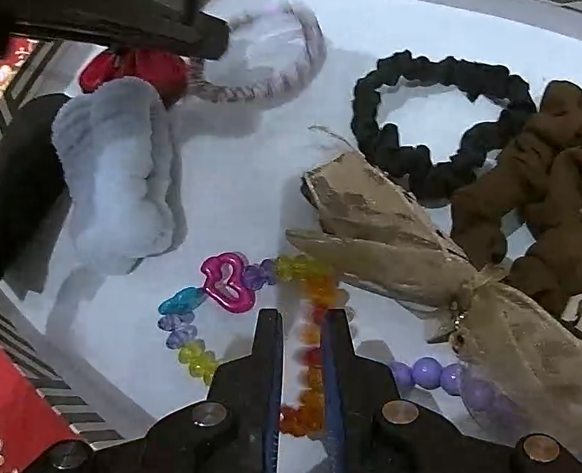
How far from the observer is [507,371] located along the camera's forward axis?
0.11m

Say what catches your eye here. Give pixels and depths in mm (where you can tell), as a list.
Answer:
- beige bow (436, 267): 121 mm
- colourful bead bracelet (243, 283)

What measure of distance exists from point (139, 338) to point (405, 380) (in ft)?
0.35

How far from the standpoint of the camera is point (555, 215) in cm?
12.2

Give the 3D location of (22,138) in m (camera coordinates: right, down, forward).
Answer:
(-0.139, -0.049, 0.203)

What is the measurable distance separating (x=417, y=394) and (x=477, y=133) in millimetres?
91

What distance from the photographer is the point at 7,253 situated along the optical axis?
0.20 meters

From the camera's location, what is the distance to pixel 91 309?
19.1 centimetres

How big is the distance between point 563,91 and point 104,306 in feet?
0.66

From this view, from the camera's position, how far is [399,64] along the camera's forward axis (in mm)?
165

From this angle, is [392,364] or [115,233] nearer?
[392,364]

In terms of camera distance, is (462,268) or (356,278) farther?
(356,278)

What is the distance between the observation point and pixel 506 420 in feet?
0.39

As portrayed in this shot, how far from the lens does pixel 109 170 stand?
166mm

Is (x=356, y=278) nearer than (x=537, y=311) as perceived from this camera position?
No

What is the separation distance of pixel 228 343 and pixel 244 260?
32 millimetres

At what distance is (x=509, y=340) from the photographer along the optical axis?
10.8cm

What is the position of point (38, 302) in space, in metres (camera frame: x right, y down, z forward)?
(-0.126, 0.035, 0.204)
